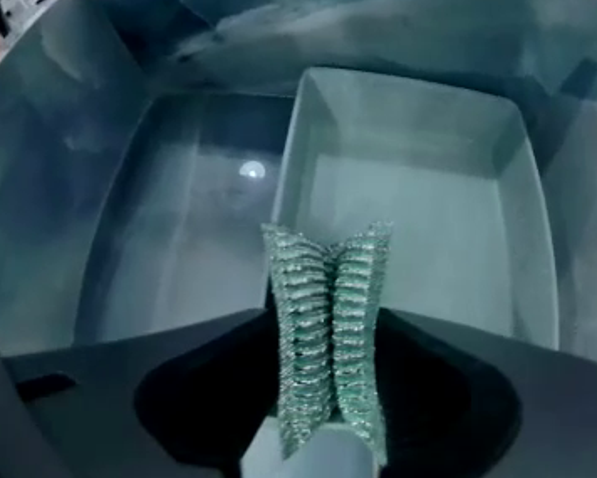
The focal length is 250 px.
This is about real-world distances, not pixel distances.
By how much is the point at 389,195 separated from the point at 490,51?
11.7 centimetres

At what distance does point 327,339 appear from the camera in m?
0.099

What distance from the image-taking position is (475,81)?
0.126 m

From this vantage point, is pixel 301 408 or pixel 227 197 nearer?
pixel 301 408

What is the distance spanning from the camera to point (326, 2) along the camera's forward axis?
100mm

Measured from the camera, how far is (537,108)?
0.415ft

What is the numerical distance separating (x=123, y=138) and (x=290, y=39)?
15.5cm

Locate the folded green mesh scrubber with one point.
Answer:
(326, 270)

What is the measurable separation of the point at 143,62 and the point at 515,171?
0.989 ft

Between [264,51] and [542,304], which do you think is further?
[264,51]

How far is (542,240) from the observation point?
0.116m

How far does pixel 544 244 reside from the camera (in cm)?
11.5

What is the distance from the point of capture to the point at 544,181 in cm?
13.7

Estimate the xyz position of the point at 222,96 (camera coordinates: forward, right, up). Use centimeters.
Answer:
(18.8, -6.7, 11.6)

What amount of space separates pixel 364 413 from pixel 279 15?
20.3 centimetres

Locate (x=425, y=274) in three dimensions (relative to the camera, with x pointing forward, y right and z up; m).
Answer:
(0.144, 0.076, -0.024)

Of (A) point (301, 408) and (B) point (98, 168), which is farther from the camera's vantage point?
(B) point (98, 168)

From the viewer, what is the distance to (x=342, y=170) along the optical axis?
165mm
